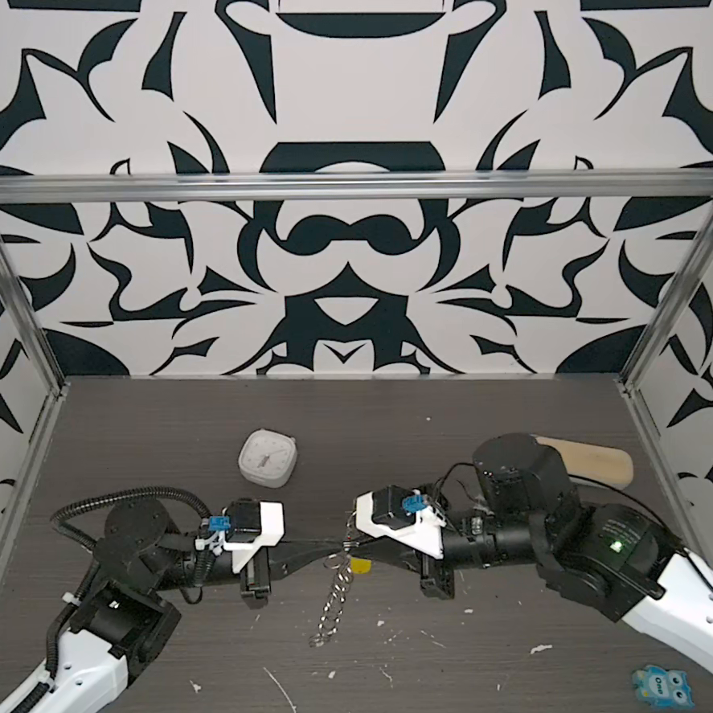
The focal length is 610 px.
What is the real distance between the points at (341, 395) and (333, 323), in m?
0.147
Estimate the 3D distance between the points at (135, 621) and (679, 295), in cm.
106.4
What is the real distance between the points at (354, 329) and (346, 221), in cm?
22.3
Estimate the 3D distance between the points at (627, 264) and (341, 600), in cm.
84.8
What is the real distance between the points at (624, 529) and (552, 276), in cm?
74.0
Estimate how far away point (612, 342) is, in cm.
120.7
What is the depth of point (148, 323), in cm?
117.0
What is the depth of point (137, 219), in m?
1.003
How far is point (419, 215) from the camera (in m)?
1.009
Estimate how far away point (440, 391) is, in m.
1.252
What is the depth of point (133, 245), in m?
1.039
